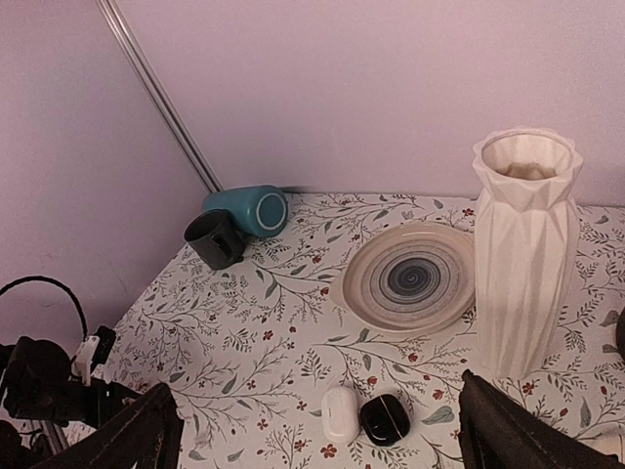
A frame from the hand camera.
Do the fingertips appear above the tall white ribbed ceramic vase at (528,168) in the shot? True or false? False.
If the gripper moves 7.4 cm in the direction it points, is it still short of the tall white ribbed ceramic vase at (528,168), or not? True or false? true
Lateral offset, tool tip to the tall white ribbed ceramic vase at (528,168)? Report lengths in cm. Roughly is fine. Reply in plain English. 15 cm to the right, roughly.
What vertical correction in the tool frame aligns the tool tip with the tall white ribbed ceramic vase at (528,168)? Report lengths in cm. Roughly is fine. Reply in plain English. Offset is 4 cm up.
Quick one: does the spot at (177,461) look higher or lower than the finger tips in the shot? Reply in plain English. In the shot, the spot at (177,461) appears lower than the finger tips.
